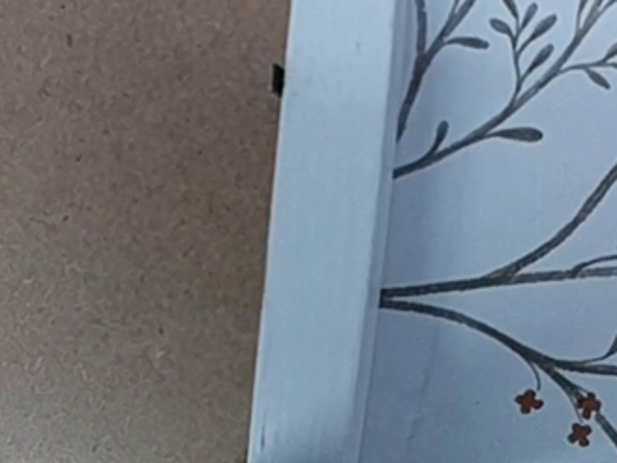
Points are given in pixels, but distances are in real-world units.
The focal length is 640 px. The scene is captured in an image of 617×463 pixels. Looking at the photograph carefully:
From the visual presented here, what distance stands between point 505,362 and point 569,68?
4.8 cm

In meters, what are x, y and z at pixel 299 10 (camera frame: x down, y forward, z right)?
(-0.036, 0.101, -0.001)

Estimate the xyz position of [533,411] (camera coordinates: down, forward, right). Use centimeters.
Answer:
(2.9, 9.7, 3.6)

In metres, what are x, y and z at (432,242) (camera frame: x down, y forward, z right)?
(0.002, 0.100, 0.019)

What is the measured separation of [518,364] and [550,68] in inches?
1.85

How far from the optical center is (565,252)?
0.10 m

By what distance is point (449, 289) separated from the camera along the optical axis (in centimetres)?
9.9

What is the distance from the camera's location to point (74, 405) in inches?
4.52

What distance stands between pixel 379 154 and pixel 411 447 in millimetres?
48

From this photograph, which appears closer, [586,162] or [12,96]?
[586,162]

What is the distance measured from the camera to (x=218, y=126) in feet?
0.35

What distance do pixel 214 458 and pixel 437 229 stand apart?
0.06 m

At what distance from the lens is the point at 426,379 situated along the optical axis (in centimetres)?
10.1

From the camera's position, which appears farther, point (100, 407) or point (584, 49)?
point (100, 407)

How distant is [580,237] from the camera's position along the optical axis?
0.308 ft

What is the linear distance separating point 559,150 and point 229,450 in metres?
0.07

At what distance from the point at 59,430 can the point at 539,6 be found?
0.12 meters

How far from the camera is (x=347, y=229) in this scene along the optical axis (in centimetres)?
10.0

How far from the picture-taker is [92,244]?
4.43 inches

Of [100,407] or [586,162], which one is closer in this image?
[586,162]

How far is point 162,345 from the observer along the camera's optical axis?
11.0 cm
